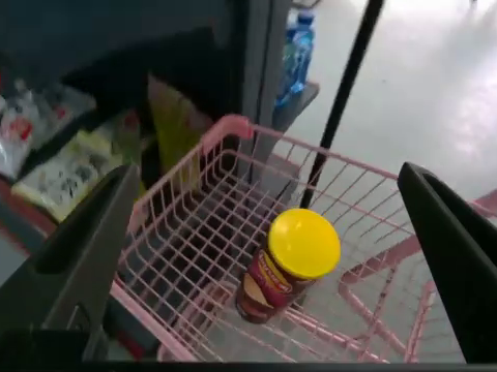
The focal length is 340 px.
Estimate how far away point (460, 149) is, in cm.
161.8
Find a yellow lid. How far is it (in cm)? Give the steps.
Position in the image: (304, 242)
Edges: (268, 243), (340, 243)
Size in pixels = 340 − 268 = 72 px
Real size ≈ 7.1 cm
Distance = focal length × real size / size in pixels = 340 × 7.1 / 72 = 33.5 cm
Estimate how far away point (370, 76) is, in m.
1.959
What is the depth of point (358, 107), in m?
1.795
